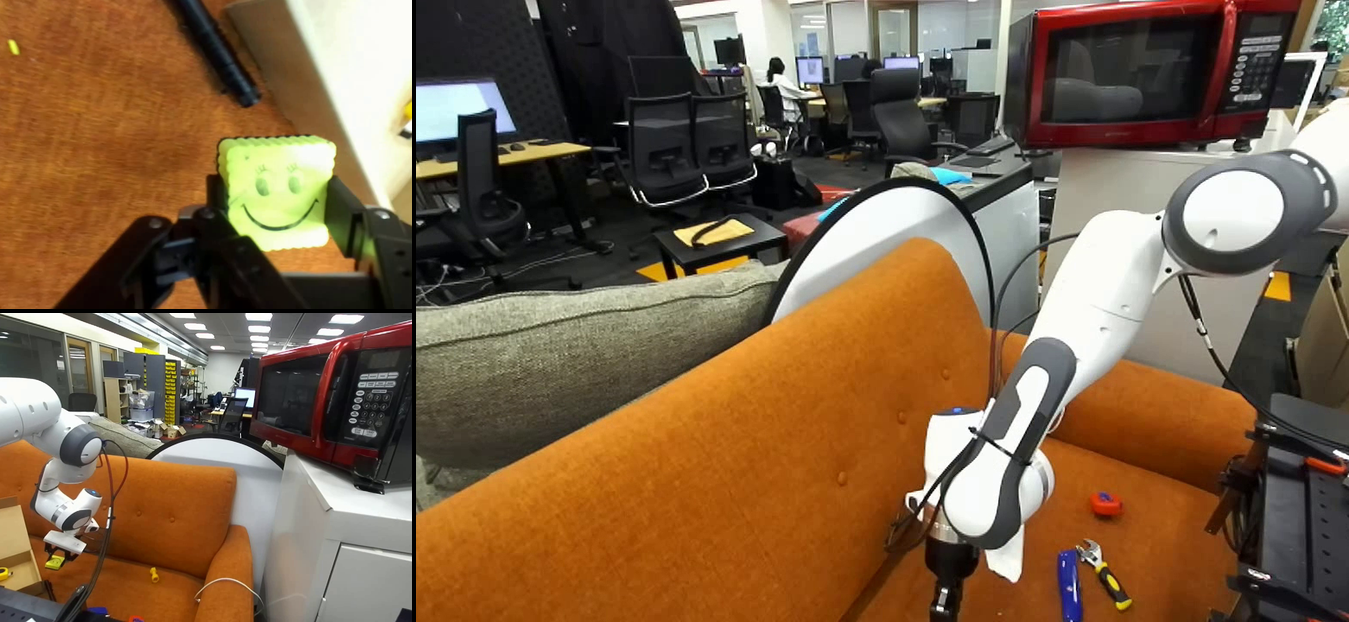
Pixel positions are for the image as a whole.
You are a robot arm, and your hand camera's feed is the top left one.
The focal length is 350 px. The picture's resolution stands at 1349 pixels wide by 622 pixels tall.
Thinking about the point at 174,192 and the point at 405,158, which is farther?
the point at 405,158

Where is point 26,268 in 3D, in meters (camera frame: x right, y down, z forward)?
(-0.098, 0.062, 0.192)

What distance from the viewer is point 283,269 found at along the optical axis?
0.917ft

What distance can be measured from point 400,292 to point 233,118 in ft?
0.511

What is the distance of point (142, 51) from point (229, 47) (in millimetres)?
47

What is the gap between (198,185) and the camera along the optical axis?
223 millimetres

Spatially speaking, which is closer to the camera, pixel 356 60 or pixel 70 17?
pixel 70 17

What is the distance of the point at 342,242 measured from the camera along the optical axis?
0.463ft

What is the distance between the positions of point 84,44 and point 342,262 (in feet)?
0.893

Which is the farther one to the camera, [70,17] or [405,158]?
[405,158]

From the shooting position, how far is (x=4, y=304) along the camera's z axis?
19.2cm

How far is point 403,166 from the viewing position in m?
0.307

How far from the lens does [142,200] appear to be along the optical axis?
210mm

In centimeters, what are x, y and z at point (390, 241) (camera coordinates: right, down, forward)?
(5.4, 2.6, 10.1)

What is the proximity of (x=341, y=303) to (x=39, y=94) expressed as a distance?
15.7 centimetres

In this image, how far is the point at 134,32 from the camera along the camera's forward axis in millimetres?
182

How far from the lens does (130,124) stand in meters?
0.194
